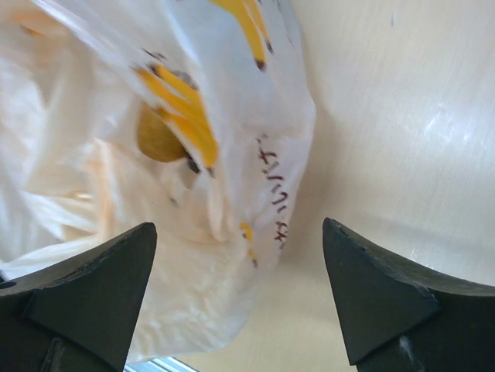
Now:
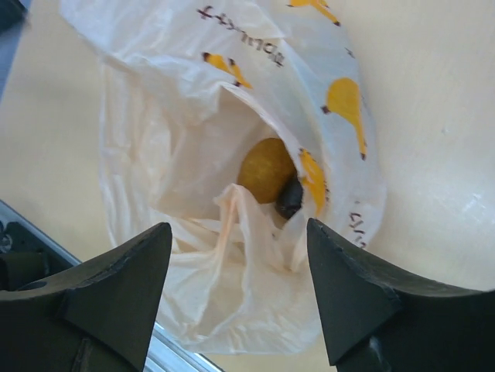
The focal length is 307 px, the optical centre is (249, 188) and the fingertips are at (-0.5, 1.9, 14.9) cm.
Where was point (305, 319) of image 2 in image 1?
[230, 302]
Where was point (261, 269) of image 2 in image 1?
[171, 245]
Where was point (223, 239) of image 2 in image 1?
[102, 215]
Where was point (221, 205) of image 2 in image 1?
[88, 171]
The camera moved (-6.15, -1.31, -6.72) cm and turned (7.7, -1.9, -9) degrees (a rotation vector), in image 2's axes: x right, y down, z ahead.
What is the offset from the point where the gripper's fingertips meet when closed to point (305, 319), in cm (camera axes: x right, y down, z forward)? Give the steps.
Same point in image 1: (230, 302)
Lens distortion: small
With the camera's turn undone = (230, 302) rotated by (-7.7, 1.9, 9) degrees = (217, 347)
Disparity in x = 217 - 305 = -88 px
Pixels from centre = 217 - 249 = -32 px
Depth = (focal length * move right - pixels from centre * move ahead) / disparity = (307 * (-6.15) - (-32) * (-6.72)) / (-88) = (-1888.05 - 215.04) / (-88) = -2103.09 / (-88) = 23.9 cm
Right of the camera ~ 4.5 cm
Down from the camera ~ 10.3 cm
From the fingertips = (right, down, depth) - fingertips = (4.5, 10.3, 23.9) - (-0.5, 1.9, 14.9) = (5.0, 8.4, 9.0) cm
Between the fingers? no
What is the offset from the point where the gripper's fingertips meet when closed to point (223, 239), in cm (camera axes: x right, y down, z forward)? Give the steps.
Same point in image 1: (102, 215)
Lens distortion: small
With the camera's turn undone = (102, 215) rotated by (-7.7, 1.9, 9) degrees = (106, 234)
Disparity in x = 106 - 223 = -117 px
Pixels from centre = 106 - 249 = -143 px
Depth = (focal length * move right - pixels from centre * move ahead) / disparity = (307 * (-6.15) - (-143) * (-6.72)) / (-117) = (-1888.05 - 960.96) / (-117) = -2849.01 / (-117) = 24.4 cm
Right of the camera = (x - centre x) * depth / focal length = (223 - 249) * 24.4 / 307 = -2.1 cm
Down from the camera = (y - centre y) * depth / focal length = (239 - 188) * 24.4 / 307 = 4.1 cm
From the fingertips = (right, down, depth) - fingertips = (-2.1, 4.1, 24.4) - (-0.5, 1.9, 14.9) = (-1.6, 2.2, 9.5) cm
Between the fingers? no
